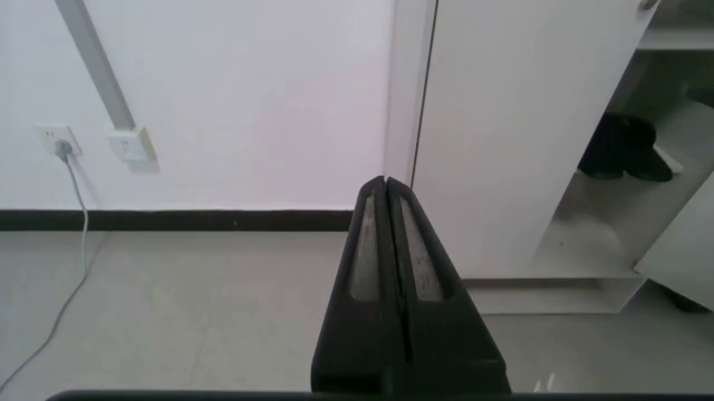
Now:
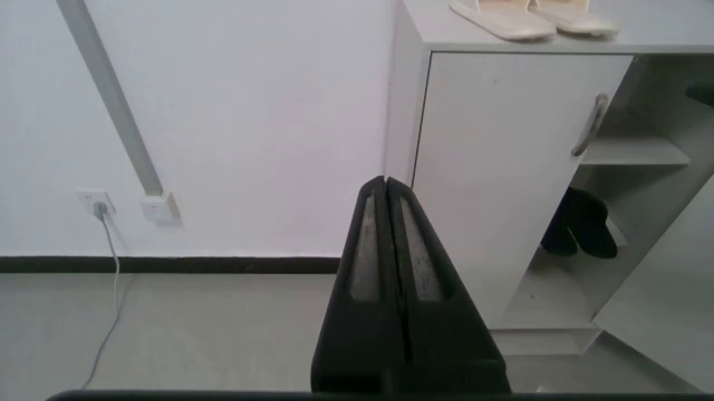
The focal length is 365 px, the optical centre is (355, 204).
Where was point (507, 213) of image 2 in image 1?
[543, 103]
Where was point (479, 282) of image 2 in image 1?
[504, 209]
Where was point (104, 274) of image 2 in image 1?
[72, 232]
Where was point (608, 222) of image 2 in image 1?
[656, 147]
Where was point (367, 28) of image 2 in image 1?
out of view
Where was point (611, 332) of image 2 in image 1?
[659, 282]
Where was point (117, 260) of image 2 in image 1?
[86, 214]
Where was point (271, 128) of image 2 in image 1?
[257, 41]
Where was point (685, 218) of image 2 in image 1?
out of view
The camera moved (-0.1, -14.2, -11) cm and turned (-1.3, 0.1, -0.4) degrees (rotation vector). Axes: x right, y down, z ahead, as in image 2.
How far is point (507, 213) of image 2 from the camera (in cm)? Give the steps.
In image 1: (543, 103)
Lens distortion: small
With the camera's turn undone = (543, 103) rotated by (1.3, -0.1, 0.4) degrees = (544, 95)
Shift in y = 95 - 213 = -118 px
Pixels from centre = 95 - 204 = -109 px
Depth = (focal length * move down - pixels from centre * move ahead) / shift = (365 * (-14.2) - (-109) * (-11)) / (-118) = (-5183 - 1199) / (-118) = -6382 / (-118) = 54.1 cm
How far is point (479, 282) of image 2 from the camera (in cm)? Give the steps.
In image 1: (504, 209)
Lens distortion: small
With the camera's turn undone = (504, 209) rotated by (1.3, -0.1, 0.4) degrees = (503, 202)
Shift in y = 202 - 282 = -80 px
Pixels from centre = 202 - 204 = -2 px
Depth = (focal length * move down - pixels from centre * move ahead) / shift = (365 * (-14.2) - (-2) * (-11)) / (-80) = (-5183 - 22) / (-80) = -5205 / (-80) = 65.1 cm
